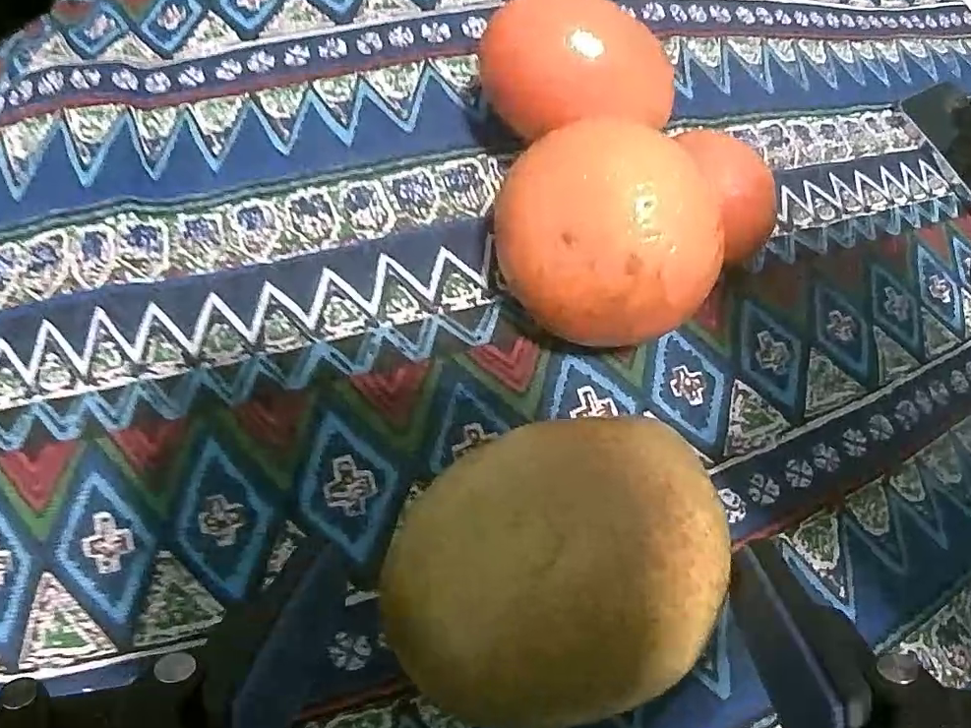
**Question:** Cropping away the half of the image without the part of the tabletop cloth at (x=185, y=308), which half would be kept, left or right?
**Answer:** left

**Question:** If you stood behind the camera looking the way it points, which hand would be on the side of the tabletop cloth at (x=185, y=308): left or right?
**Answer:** left

